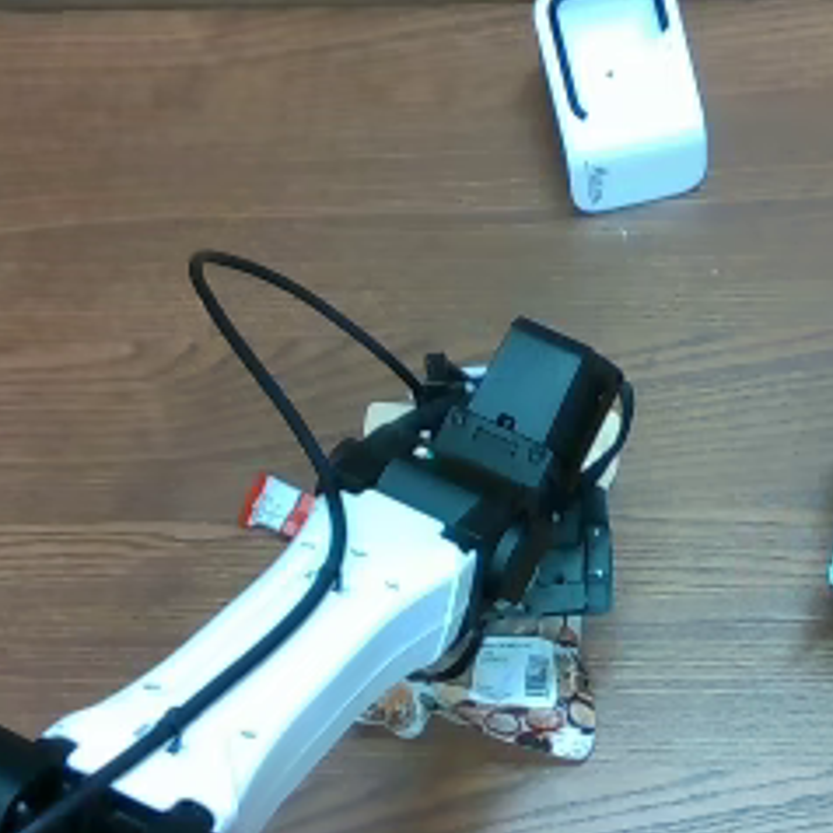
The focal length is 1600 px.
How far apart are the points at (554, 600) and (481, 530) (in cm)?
20.5
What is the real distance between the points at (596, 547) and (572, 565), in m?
0.03
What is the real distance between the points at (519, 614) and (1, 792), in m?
0.38
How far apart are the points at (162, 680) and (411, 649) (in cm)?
11.2
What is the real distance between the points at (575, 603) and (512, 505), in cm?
18.5
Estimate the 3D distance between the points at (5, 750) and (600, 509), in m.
0.42
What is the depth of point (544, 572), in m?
0.80
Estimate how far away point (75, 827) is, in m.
0.47
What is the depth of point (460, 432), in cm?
67.6
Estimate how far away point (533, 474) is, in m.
0.67
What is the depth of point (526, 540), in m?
0.63
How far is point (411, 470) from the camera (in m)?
0.61
